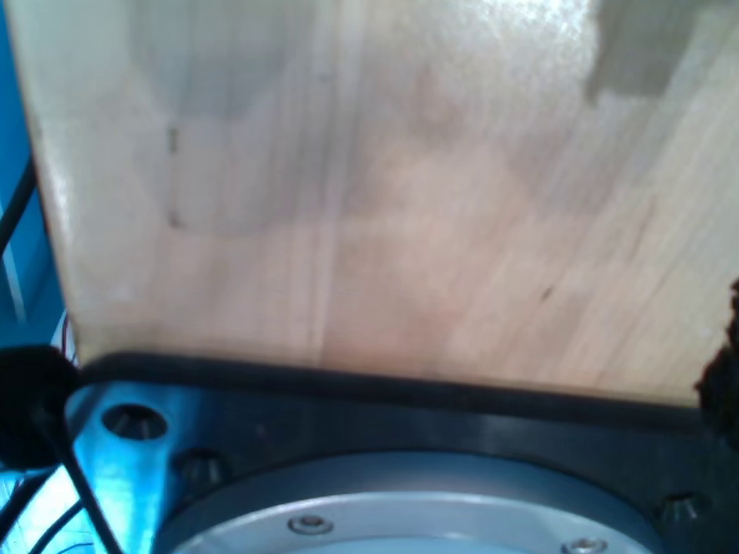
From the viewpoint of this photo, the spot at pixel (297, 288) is 12.5 centimetres away.
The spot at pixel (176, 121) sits 10.3 centimetres from the camera.
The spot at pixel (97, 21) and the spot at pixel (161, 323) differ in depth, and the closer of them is the spot at pixel (97, 21).
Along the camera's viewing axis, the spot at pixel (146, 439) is 14.2 centimetres out.
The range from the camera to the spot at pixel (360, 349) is 13.5 centimetres.
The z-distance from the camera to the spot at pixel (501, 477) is 13.9 centimetres.
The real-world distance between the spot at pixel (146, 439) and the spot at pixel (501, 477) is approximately 6.6 centimetres.
